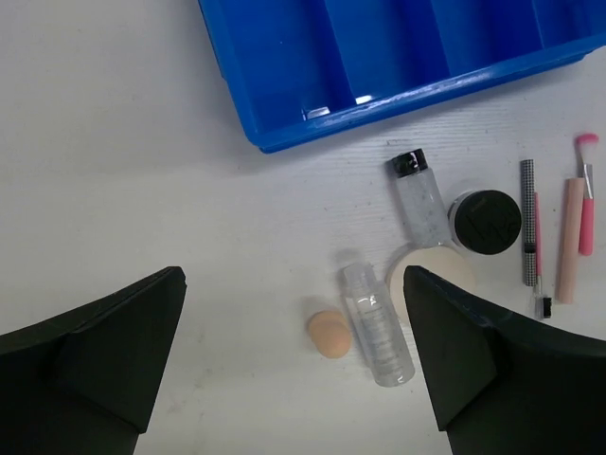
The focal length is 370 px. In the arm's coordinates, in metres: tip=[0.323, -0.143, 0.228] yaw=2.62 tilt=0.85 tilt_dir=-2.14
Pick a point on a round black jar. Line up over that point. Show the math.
Round black jar: pixel (485, 222)
Spot straight below the gripper: (287, 241)
Error right in the picture ~ 0.186 m
Error up in the picture ~ 0.018 m
Picture right, in the arm's axes = (cos(yaw), sin(yaw)) = (cos(2.62), sin(2.62)) = (-0.867, 0.498)
Picture up, in the arm's axes = (-sin(yaw), cos(yaw)) = (-0.498, -0.867)
Move = error right * picture right + error up * picture up = 0.186 * (-0.867, 0.498) + 0.018 * (-0.498, -0.867) = (-0.170, 0.077) m
Goal = tip + move = (0.323, -0.143) + (-0.170, 0.077) = (0.153, -0.066) m
Distance to move = sqrt((-0.170)**2 + 0.077**2) = 0.187 m
Already lined up (within 0.02 m)? 0.187 >= 0.02, so no
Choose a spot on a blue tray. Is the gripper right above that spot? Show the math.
Blue tray: pixel (407, 102)
Spot straight below the gripper: (287, 241)
Error right in the picture ~ 0.090 m
Error up in the picture ~ 0.108 m
Picture right, in the arm's axes = (cos(yaw), sin(yaw)) = (cos(2.62), sin(2.62)) = (-0.867, 0.498)
Picture up, in the arm's axes = (-sin(yaw), cos(yaw)) = (-0.498, -0.867)
Move = error right * picture right + error up * picture up = 0.090 * (-0.867, 0.498) + 0.108 * (-0.498, -0.867) = (-0.132, -0.049) m
Goal = tip + move = (0.323, -0.143) + (-0.132, -0.049) = (0.191, -0.192) m
Distance to move = sqrt((-0.132)**2 + (-0.049)**2) = 0.141 m
Lined up (within 0.02 m)? 0.141 >= 0.02, so no
